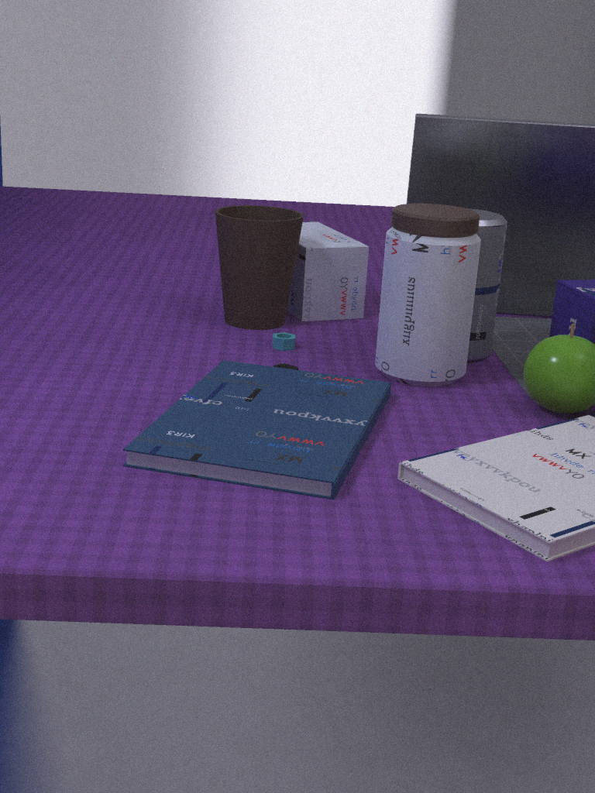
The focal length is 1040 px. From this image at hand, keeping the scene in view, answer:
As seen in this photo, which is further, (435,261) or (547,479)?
(435,261)

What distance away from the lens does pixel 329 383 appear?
2.561 ft

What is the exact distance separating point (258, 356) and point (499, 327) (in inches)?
10.26

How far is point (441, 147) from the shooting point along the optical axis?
960 mm

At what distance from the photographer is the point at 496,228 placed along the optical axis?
84.9 cm

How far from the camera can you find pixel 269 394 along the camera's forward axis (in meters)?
0.750

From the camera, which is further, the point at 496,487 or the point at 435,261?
the point at 435,261

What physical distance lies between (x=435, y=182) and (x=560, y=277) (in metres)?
0.160

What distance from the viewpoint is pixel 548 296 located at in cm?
103.4

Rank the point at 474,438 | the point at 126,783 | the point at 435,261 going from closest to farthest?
the point at 474,438, the point at 435,261, the point at 126,783

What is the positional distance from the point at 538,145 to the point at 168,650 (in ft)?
3.659

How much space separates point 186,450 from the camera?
2.116ft

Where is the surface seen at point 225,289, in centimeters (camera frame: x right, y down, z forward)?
(-6.5, -9.7, 94.6)

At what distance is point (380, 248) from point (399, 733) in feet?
2.425

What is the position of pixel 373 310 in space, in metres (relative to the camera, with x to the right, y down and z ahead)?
(0.075, -0.086, 1.038)

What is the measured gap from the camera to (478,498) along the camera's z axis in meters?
0.601

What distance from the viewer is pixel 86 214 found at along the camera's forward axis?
1.445 metres

